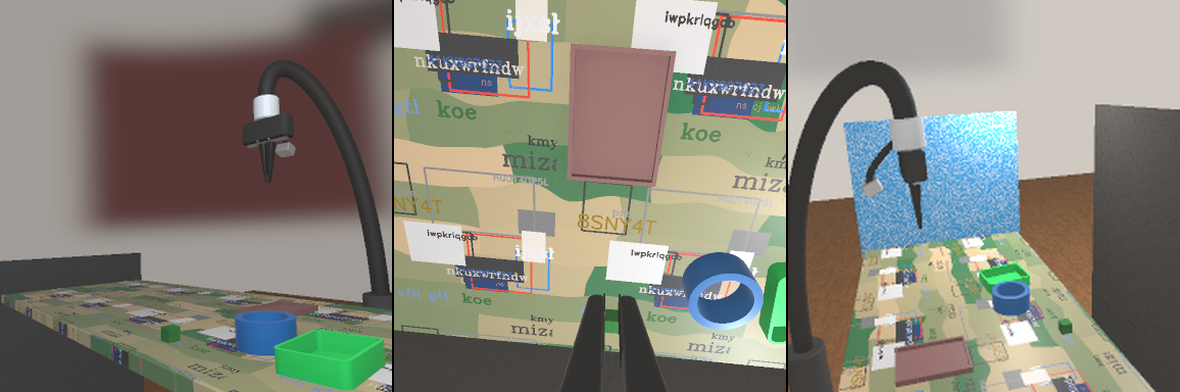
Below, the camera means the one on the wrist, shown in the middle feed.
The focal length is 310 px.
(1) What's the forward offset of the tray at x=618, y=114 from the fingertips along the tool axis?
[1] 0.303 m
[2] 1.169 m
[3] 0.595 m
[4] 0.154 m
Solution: 1
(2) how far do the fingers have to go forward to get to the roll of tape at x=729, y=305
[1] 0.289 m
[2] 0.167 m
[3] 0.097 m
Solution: 1
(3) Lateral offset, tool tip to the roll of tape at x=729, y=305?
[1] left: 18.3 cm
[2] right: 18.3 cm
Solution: 2
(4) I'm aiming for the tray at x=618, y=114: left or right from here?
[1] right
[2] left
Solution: 1
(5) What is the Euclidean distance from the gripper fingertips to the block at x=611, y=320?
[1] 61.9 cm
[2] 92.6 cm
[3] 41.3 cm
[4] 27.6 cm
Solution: 3
